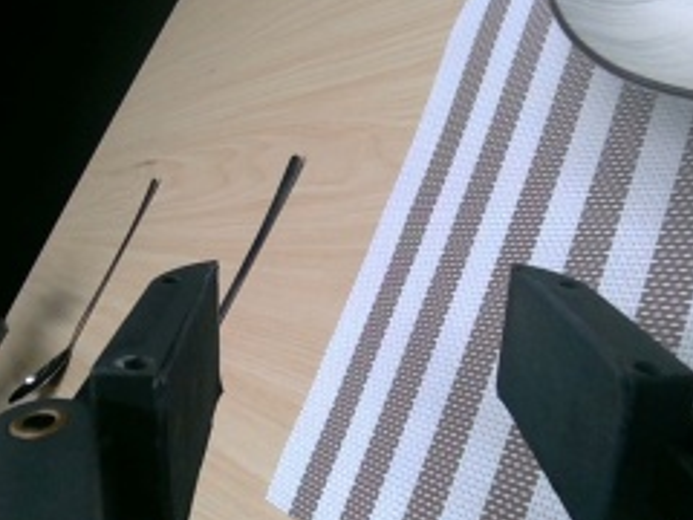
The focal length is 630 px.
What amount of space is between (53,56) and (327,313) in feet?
3.619

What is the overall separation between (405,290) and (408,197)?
40 mm

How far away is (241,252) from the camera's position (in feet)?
1.020

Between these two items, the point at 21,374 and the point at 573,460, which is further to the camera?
the point at 21,374

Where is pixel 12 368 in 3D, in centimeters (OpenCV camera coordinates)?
(-27.8, 9.0, 50.2)

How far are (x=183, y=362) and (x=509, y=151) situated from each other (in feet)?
0.521

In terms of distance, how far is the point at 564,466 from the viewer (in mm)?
85

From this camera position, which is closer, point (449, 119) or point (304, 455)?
point (304, 455)

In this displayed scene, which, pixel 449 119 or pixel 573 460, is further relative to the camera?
pixel 449 119

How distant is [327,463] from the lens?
203 mm

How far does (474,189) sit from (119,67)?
1.150 meters

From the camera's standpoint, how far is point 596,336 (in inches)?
3.10

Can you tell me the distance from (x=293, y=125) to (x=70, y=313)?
247 mm

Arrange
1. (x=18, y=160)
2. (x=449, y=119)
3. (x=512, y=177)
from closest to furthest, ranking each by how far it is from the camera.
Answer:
(x=512, y=177)
(x=449, y=119)
(x=18, y=160)

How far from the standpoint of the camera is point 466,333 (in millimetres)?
188

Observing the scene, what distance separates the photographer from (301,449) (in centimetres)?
21.3

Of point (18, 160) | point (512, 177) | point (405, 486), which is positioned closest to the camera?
point (405, 486)

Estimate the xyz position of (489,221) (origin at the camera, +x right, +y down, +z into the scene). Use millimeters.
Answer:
(45, -12, 202)

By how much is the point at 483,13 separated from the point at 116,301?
0.922 feet

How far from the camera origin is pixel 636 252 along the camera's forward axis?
0.161 meters

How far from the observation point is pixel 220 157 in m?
0.387

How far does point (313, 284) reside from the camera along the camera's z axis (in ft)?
0.832

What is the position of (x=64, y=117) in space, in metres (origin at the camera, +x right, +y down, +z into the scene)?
(-0.529, -0.269, 1.142)
